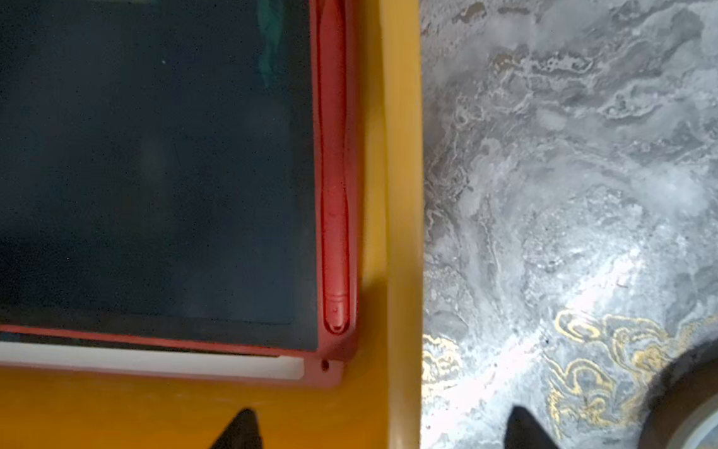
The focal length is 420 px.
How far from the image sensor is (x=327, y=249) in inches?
6.40

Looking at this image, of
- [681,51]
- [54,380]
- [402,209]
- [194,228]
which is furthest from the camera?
[54,380]

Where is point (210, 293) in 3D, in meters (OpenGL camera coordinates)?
(-0.059, -0.025, -0.176)

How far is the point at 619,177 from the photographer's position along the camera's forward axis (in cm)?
14.2

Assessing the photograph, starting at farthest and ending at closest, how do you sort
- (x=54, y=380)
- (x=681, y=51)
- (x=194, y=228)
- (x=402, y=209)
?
(x=54, y=380) → (x=194, y=228) → (x=681, y=51) → (x=402, y=209)

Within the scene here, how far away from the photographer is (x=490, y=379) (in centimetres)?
16.7

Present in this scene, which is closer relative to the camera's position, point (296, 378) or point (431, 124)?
point (431, 124)

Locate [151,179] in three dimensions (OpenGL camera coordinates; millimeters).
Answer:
(-80, 17, -171)

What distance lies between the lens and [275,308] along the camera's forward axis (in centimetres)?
17.1

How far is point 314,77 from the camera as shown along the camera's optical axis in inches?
5.92

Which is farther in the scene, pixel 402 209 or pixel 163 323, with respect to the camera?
pixel 163 323

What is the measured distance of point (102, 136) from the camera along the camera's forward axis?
17.2 cm

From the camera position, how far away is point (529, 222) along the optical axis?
152mm

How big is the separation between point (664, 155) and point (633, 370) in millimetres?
74

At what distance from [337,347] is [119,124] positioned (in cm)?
11.7

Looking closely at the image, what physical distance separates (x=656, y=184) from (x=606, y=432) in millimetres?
89

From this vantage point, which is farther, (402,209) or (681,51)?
(681,51)

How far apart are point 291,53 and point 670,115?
0.436 feet

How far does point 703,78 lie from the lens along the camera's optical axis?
131 mm

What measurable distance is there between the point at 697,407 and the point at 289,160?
0.161m

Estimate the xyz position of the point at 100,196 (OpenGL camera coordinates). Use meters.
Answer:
(-0.103, 0.011, -0.178)

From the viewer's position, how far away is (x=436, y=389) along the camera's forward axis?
0.567 feet

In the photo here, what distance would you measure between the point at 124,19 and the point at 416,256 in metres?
0.145
